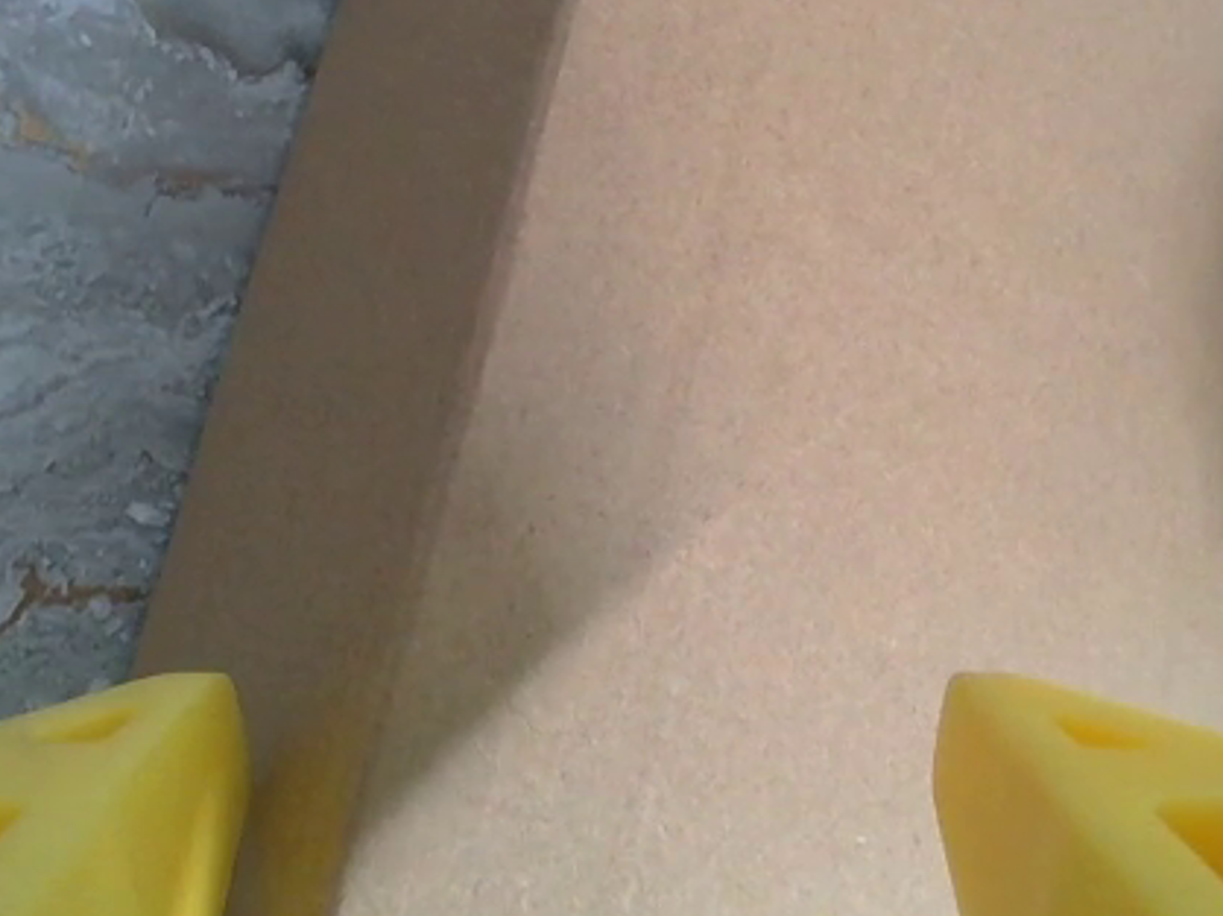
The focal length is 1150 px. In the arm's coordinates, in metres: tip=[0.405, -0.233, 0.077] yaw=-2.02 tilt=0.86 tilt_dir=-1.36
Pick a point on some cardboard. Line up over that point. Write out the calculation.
Cardboard: at (770, 317)
Where the gripper would land: (531, 717)
Offset right in the picture ≈ 0.032 m
Offset up in the picture ≈ 0.034 m
Picture right, in the arm's axes = (cos(yaw), sin(yaw)) = (cos(-2.02), sin(-2.02)) = (-0.434, -0.901)
Picture up, in the arm's axes = (-sin(yaw), cos(yaw)) = (0.901, -0.434)
Move = offset right × picture right + offset up × picture up = 0.032 × (-0.434, -0.901) + 0.034 × (0.901, -0.434) = (0.017, -0.044) m
Goal = tip + move = (0.405, -0.233) + (0.017, -0.044) = (0.422, -0.277) m
Length of the move = √(0.017² + (-0.044)²) = 0.047 m
Lined up already (within 0.02 m)? 0.047 ≥ 0.02, so no
